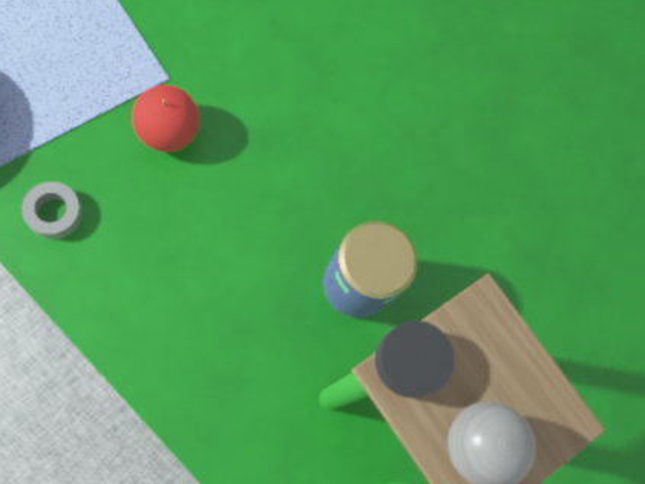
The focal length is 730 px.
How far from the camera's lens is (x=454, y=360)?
0.506 m

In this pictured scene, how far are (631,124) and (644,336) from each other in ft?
0.832

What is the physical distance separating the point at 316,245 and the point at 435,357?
300mm

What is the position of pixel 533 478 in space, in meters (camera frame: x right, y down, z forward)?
(0.148, 0.166, 0.513)

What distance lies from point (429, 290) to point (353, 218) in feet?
0.372

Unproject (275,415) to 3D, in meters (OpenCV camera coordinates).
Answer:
(-0.047, 0.174, 0.726)

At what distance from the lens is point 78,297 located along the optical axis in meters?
0.731

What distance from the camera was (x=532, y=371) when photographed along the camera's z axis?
0.535m

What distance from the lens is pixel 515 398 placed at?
527 mm

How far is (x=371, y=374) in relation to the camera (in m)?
0.517

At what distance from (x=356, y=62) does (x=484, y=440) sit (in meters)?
0.516

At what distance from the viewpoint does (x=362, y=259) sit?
66.9cm

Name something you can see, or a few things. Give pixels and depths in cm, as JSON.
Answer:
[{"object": "cap", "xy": [414, 359], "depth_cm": 50.2}, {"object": "can", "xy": [369, 268], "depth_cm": 66.8}, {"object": "ball", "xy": [491, 444], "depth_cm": 46.0}]

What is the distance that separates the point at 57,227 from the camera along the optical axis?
2.391 ft

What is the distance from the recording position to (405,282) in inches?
26.33
